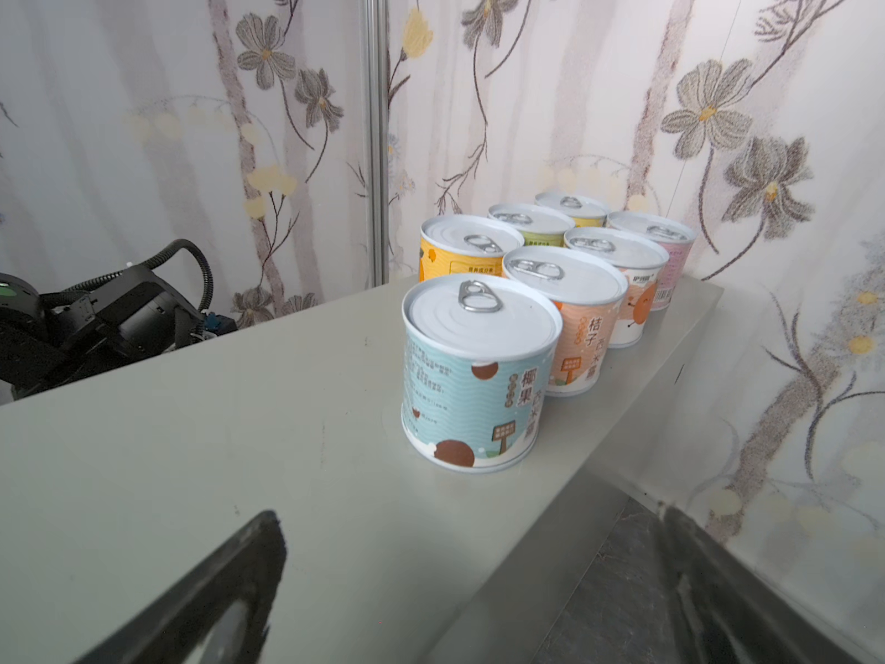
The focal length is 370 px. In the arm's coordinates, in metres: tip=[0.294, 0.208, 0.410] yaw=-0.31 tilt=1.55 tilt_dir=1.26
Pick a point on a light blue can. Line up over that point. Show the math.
Light blue can: pixel (484, 328)
Spot straight below the gripper: (446, 644)
Error right in the image ~ 0.009 m
Error up in the image ~ 0.087 m
Image right, in the arm's axes = (cos(yaw), sin(yaw)) = (cos(-0.31), sin(-0.31)) = (0.952, -0.305)
Image up, in the arm's axes = (-sin(yaw), cos(yaw)) = (0.305, 0.952)
Move = error right * image right + error up * image up = 0.009 * (0.952, -0.305) + 0.087 * (0.305, 0.952) = (0.035, 0.080) m
New position = tip + move = (0.294, 0.208) + (0.035, 0.080) = (0.329, 0.288) m
Length of the move = sqrt(0.035**2 + 0.080**2) = 0.087 m
Lined up already (within 0.02 m)? 0.087 >= 0.02, so no
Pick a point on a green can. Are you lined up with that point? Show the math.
Green can: pixel (543, 224)
Spot straight below the gripper: (446, 644)
Error right in the image ~ 0.064 m
Error up in the image ~ 0.245 m
Image right, in the arm's axes = (cos(yaw), sin(yaw)) = (cos(-0.31), sin(-0.31)) = (0.952, -0.305)
Image up, in the arm's axes = (-sin(yaw), cos(yaw)) = (0.305, 0.952)
Move = error right * image right + error up * image up = 0.064 * (0.952, -0.305) + 0.245 * (0.305, 0.952) = (0.136, 0.214) m
New position = tip + move = (0.294, 0.208) + (0.136, 0.214) = (0.430, 0.422) m
Length of the move = sqrt(0.136**2 + 0.214**2) = 0.254 m
Lined up (within 0.02 m)? 0.254 >= 0.02, so no
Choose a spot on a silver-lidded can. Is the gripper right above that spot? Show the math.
Silver-lidded can: pixel (583, 208)
Spot straight below the gripper: (446, 644)
Error right in the image ~ 0.117 m
Error up in the image ~ 0.314 m
Image right, in the arm's axes = (cos(yaw), sin(yaw)) = (cos(-0.31), sin(-0.31)) = (0.952, -0.305)
Image up, in the arm's axes = (-sin(yaw), cos(yaw)) = (0.305, 0.952)
Move = error right * image right + error up * image up = 0.117 * (0.952, -0.305) + 0.314 * (0.305, 0.952) = (0.207, 0.263) m
New position = tip + move = (0.294, 0.208) + (0.207, 0.263) = (0.501, 0.471) m
Length of the move = sqrt(0.207**2 + 0.263**2) = 0.335 m
Lined up (within 0.02 m)? 0.335 >= 0.02, so no
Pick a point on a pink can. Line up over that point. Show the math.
Pink can: pixel (680, 231)
Spot straight below the gripper: (446, 644)
Error right in the image ~ 0.188 m
Error up in the image ~ 0.264 m
Image right, in the arm's axes = (cos(yaw), sin(yaw)) = (cos(-0.31), sin(-0.31)) = (0.952, -0.305)
Image up, in the arm's axes = (-sin(yaw), cos(yaw)) = (0.305, 0.952)
Move = error right * image right + error up * image up = 0.188 * (0.952, -0.305) + 0.264 * (0.305, 0.952) = (0.259, 0.194) m
New position = tip + move = (0.294, 0.208) + (0.259, 0.194) = (0.553, 0.402) m
Length of the move = sqrt(0.259**2 + 0.194**2) = 0.324 m
Lined up already (within 0.02 m)? 0.324 >= 0.02, so no
